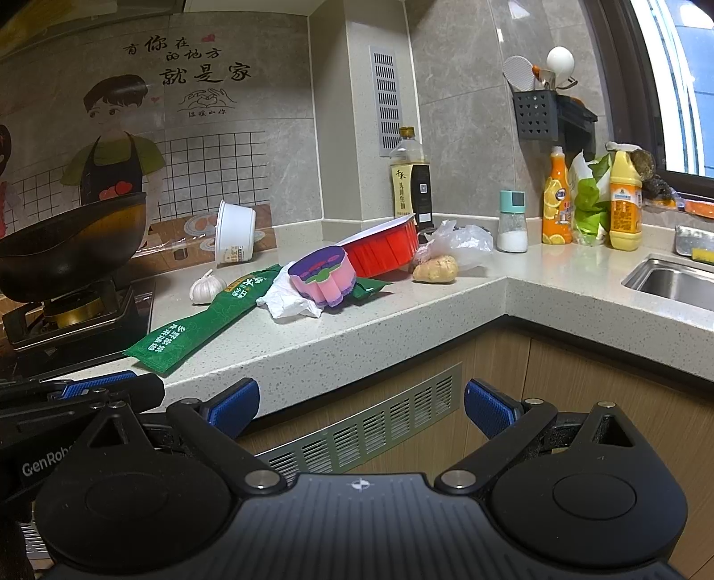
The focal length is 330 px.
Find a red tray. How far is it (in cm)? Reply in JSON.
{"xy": [386, 250], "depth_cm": 41.6}
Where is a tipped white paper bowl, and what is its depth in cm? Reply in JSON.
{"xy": [234, 232], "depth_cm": 62.6}
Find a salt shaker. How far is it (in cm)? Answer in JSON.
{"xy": [512, 221], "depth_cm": 56.2}
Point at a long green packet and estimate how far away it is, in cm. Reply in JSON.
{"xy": [197, 324], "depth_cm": 28.8}
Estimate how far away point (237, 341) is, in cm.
29.5
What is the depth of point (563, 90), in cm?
48.3
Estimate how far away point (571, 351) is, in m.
0.360
